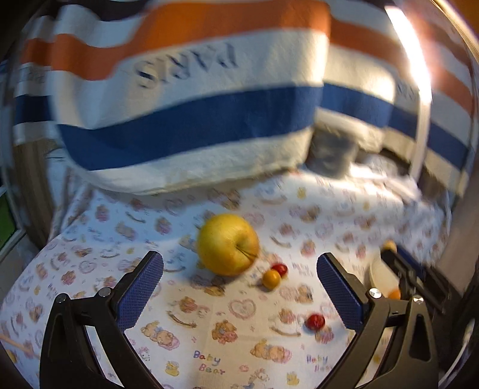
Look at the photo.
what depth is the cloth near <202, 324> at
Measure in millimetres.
roughly 185 mm
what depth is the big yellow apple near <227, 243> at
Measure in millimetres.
roughly 229 mm
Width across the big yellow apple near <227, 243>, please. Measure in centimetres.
roughly 8.4 cm
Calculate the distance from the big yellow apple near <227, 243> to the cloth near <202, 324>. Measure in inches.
roughly 4.4 in
